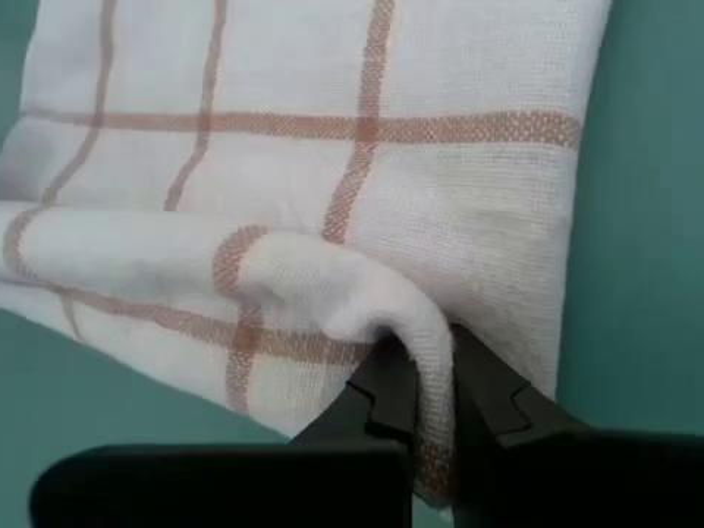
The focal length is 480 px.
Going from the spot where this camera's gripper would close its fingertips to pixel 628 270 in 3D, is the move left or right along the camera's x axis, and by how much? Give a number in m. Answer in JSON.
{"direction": "right", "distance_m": 0.046}

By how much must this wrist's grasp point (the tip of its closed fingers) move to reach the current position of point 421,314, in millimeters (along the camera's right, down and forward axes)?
(-1, -9, -17)

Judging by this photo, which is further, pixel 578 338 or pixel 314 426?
pixel 578 338

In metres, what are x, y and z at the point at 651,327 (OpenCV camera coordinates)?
(0.064, 0.014, 0.098)

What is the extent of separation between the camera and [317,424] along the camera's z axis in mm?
64

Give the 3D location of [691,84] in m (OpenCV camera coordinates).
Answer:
(0.074, -0.039, 0.100)

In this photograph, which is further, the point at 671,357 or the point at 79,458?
the point at 671,357

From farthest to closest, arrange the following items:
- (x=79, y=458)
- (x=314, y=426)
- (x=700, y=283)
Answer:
(x=700, y=283)
(x=314, y=426)
(x=79, y=458)

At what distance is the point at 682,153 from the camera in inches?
3.94

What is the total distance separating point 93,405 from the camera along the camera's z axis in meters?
0.186

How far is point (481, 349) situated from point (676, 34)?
8.2cm

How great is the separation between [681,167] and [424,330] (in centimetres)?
6.7

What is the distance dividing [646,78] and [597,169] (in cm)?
2.2

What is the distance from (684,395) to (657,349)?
0.40 inches

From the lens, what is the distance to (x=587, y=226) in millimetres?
107

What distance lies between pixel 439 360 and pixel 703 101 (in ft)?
0.263

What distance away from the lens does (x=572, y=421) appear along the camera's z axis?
6.3 cm

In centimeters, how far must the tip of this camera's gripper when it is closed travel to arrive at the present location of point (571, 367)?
3.5

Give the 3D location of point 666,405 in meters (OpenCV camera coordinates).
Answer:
(0.065, 0.029, 0.096)

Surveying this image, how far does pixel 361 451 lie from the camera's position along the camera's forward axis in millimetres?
35

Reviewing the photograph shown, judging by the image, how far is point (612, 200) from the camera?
0.347 feet

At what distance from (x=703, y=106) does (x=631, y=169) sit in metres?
0.019

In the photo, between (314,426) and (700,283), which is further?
(700,283)

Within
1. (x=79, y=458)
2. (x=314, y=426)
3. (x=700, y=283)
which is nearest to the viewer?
(x=79, y=458)

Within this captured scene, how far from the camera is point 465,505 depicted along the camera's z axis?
0.234 feet

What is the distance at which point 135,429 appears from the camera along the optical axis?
17.3 cm
